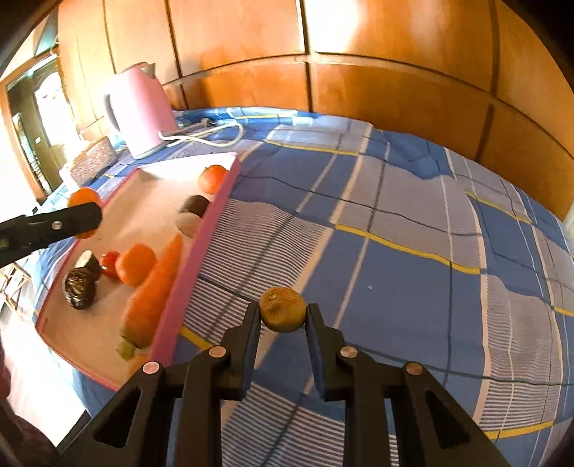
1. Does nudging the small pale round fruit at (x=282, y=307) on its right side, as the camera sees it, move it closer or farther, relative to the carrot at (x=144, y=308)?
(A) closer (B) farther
A
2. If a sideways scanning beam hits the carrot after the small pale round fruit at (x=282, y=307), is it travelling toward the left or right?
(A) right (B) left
B
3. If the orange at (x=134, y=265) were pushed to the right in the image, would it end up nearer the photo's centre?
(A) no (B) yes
B
